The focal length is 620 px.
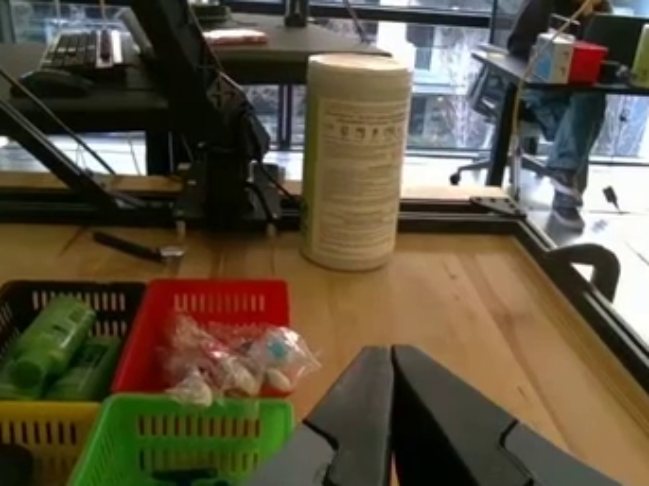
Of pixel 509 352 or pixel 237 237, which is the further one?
pixel 237 237

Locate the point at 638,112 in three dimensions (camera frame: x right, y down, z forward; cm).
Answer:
(182.8, -75.8, 351.6)

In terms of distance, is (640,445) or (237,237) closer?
(640,445)

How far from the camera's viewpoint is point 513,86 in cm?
262.0

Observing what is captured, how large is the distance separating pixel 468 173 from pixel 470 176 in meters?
0.045

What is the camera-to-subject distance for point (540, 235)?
0.736m

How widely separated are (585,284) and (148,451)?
46.8 centimetres

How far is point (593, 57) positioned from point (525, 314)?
2.046m

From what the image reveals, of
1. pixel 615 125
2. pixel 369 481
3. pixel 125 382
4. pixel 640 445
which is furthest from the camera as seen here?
pixel 615 125

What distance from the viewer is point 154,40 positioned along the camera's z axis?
0.599m

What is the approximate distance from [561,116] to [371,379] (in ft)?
10.314

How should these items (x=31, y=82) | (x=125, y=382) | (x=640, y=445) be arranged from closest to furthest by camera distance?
1. (x=125, y=382)
2. (x=640, y=445)
3. (x=31, y=82)

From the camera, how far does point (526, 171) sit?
3303 millimetres

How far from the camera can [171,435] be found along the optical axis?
1.211 feet

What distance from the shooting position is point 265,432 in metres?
0.369

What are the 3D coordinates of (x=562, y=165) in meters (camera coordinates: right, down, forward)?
(1.199, -0.388, 3.049)

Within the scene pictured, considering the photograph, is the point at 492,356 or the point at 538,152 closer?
the point at 492,356

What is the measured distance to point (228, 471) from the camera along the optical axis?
0.375 meters

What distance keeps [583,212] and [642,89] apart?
3.632 ft

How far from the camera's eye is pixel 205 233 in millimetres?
725

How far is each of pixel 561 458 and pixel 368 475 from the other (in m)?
0.021

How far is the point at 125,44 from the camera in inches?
52.27

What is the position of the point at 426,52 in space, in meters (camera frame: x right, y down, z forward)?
(0.575, -1.070, 3.446)
